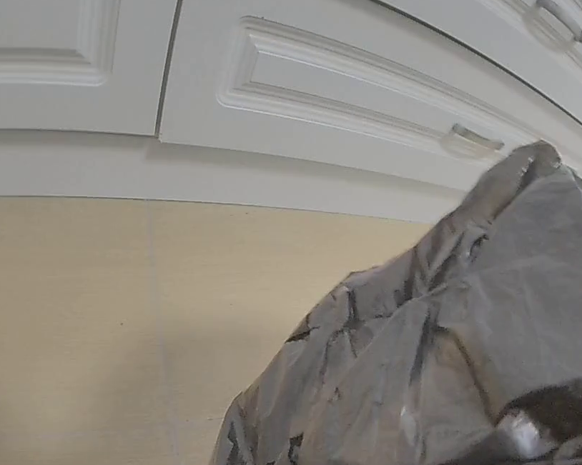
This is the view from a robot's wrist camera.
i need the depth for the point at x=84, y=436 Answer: About 0.201 m
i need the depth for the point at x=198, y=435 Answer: About 0.232 m
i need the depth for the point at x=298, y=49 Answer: About 0.338 m
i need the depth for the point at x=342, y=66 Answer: About 0.363 m
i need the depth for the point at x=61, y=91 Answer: About 0.287 m
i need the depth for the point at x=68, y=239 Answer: About 0.325 m
